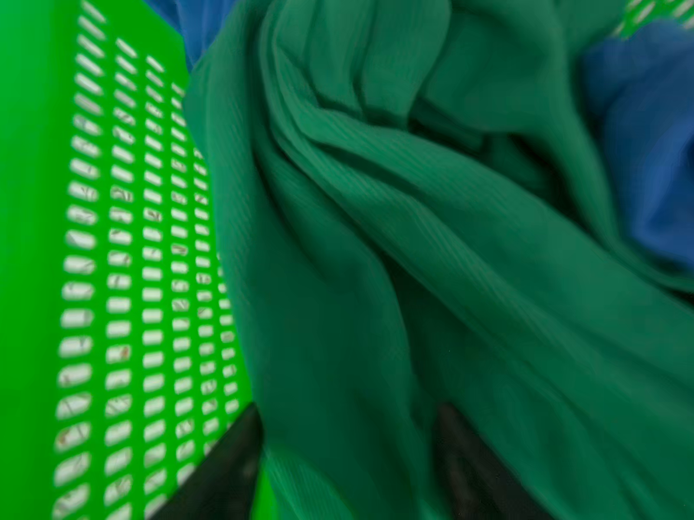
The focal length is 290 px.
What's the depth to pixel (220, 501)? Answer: About 0.065 meters
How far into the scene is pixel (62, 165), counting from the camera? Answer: About 0.091 meters
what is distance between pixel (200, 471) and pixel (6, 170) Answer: About 0.093 meters
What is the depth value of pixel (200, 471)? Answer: About 0.067 meters
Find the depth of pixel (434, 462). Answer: About 0.090 meters
